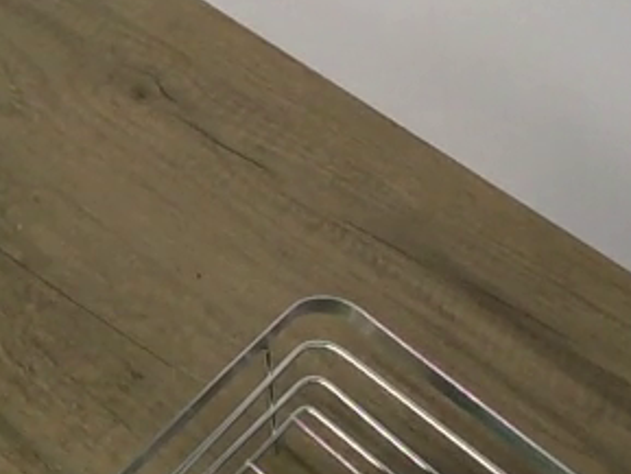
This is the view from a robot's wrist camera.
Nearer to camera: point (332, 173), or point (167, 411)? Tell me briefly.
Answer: Closer: point (167, 411)
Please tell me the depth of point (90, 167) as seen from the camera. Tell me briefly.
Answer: Estimated at 509mm.
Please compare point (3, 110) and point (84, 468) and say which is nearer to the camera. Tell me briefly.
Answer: Point (84, 468), it seems.
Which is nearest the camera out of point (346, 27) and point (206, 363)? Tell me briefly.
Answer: Point (206, 363) is closer.
